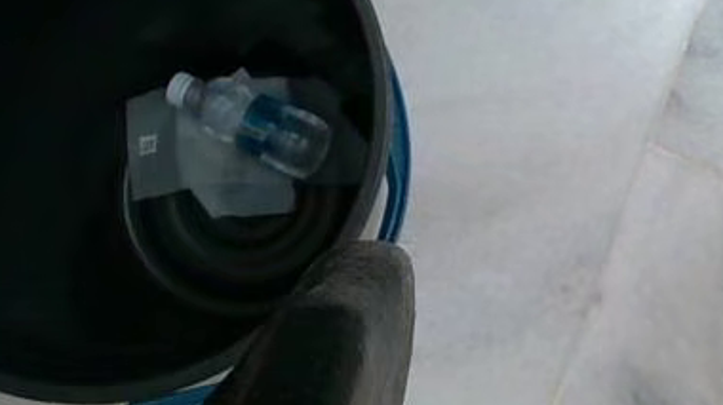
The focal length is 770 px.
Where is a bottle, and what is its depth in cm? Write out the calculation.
Position in the image: (269, 128)
Edge pixels: (178, 74), (321, 160)
Apparent size = √((321 - 178)² + (160 - 74)²) = 167 px
Physical size ≈ 13.4 cm
Distance = focal length × physical size / apparent size = 770 × 13.4 / 167 = 61.8 cm
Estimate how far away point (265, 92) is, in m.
0.637
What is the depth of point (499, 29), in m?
0.673
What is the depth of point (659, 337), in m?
0.659
